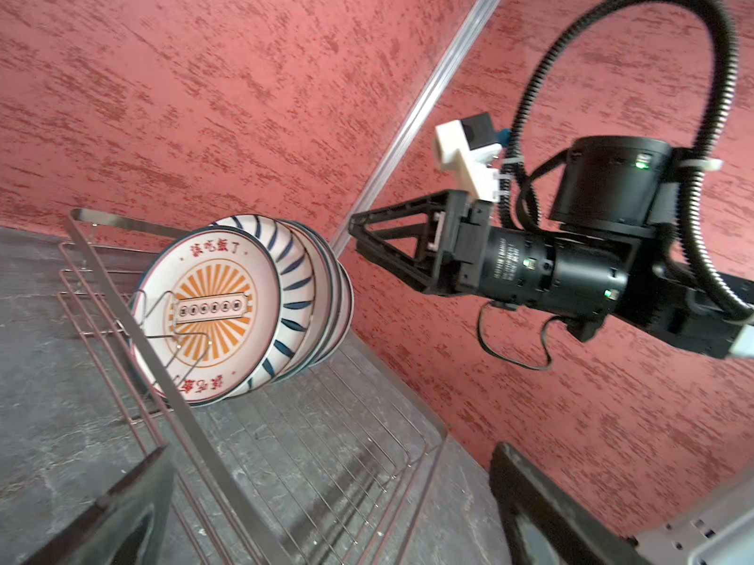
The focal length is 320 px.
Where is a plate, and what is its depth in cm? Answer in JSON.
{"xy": [208, 297], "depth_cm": 34.6}
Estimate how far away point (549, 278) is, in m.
0.230
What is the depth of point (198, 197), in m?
0.588
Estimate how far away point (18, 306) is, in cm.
32.6
